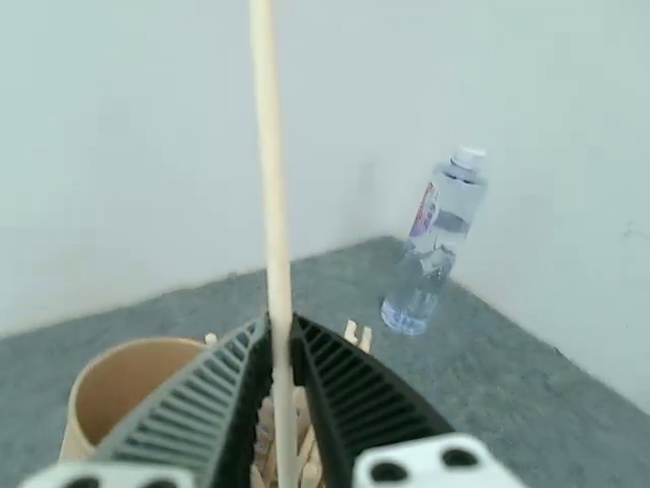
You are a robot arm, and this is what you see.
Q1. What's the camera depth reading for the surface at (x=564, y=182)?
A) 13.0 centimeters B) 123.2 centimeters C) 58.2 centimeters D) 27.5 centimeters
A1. C

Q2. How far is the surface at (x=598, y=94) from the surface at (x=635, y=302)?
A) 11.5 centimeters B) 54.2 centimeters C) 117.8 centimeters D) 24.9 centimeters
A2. D

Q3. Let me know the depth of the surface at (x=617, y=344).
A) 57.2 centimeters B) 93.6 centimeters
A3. A

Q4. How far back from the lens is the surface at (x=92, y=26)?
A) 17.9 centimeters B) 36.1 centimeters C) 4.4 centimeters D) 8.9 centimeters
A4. B

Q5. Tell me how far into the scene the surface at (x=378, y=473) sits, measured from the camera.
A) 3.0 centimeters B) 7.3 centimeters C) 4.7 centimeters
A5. B

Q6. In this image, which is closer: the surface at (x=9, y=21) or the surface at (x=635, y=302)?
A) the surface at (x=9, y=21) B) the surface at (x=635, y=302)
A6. A

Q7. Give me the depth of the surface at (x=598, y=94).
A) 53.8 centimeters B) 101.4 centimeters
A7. A

